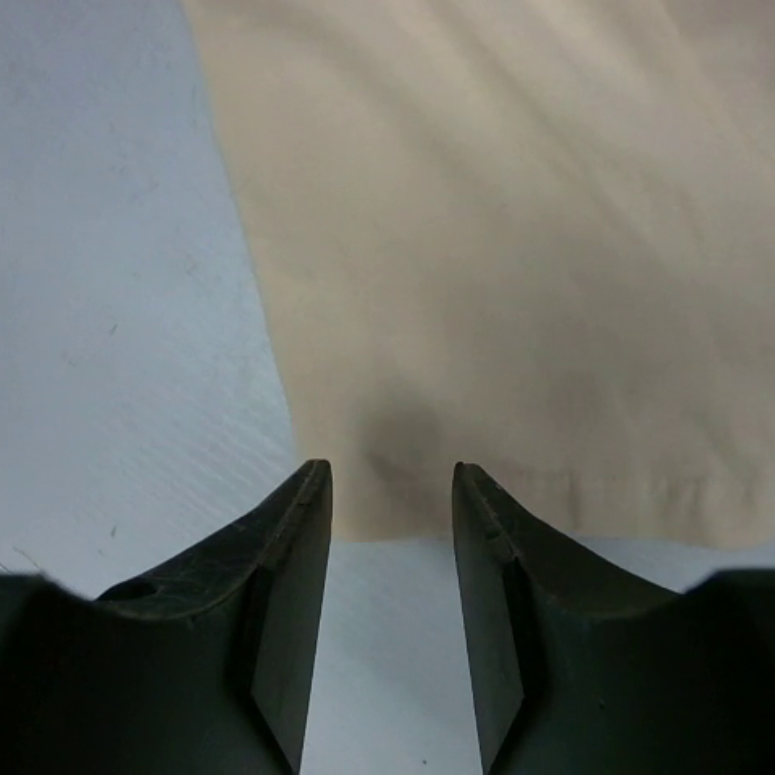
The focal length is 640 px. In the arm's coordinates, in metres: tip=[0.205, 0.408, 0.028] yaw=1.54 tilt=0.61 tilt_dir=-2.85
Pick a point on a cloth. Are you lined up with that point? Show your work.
Cloth: pixel (580, 246)
Spot straight below the gripper: (400, 430)
Error right in the image ≈ 0.043 m
Error up in the image ≈ 0.049 m
Image right, in the arm's axes = (cos(yaw), sin(yaw)) = (cos(1.54), sin(1.54)) = (0.031, 1.000)
Image up, in the arm's axes = (-sin(yaw), cos(yaw)) = (-1.000, 0.031)
Move = error right × image right + error up × image up = 0.043 × (0.031, 1.000) + 0.049 × (-1.000, 0.031) = (-0.048, 0.045) m
Goal = tip + move = (0.205, 0.408) + (-0.048, 0.045) = (0.157, 0.453) m
Distance to move = √((-0.048)² + 0.045²) = 0.066 m
Lined up (within 0.02 m)? 0.066 ≥ 0.02, so no
